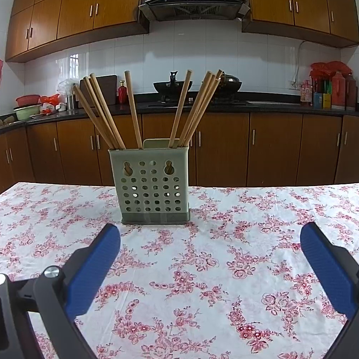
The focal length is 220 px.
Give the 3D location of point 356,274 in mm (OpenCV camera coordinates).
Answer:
(63, 37, 55)

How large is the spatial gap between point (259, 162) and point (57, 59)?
231.5cm

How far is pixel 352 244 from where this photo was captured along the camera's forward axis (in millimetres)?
268

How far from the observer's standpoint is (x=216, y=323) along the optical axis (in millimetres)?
198

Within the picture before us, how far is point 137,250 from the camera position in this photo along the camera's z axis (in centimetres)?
32.2

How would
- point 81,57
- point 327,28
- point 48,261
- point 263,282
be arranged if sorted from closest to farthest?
point 263,282, point 48,261, point 327,28, point 81,57

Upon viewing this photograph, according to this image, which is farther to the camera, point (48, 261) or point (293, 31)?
point (293, 31)

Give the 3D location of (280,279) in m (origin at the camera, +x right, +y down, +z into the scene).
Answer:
(0.127, 0.135, 0.244)

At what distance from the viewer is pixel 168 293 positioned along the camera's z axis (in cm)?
24.4

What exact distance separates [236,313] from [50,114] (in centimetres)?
218.3

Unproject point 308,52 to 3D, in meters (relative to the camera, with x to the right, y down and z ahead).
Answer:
(1.237, -1.255, 1.608)

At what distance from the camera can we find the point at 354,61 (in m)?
1.36

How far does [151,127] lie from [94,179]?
633 millimetres

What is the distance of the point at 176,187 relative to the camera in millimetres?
366

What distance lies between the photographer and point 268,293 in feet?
0.74

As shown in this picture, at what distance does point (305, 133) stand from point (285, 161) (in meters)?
0.27

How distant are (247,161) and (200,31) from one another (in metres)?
1.28

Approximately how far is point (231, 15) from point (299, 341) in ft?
6.89

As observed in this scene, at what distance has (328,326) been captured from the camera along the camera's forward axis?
0.16 m

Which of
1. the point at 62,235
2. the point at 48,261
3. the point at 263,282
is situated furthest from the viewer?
the point at 62,235

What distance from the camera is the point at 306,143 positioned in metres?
1.42

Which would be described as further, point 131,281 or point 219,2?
point 219,2

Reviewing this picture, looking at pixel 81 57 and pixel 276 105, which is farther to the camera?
pixel 81 57
